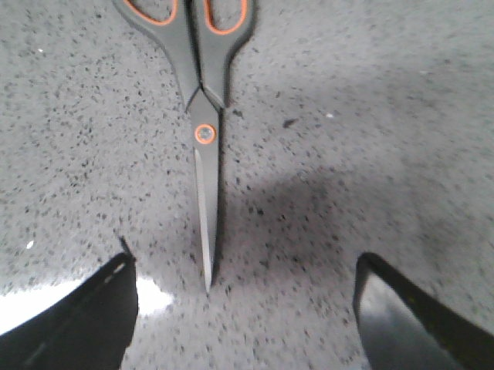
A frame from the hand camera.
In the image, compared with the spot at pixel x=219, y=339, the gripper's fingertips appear higher.
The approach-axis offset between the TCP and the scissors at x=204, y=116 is 4.3 inches.
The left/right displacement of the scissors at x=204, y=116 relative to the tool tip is 0.9 inches left.
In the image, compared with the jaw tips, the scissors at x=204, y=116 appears higher.
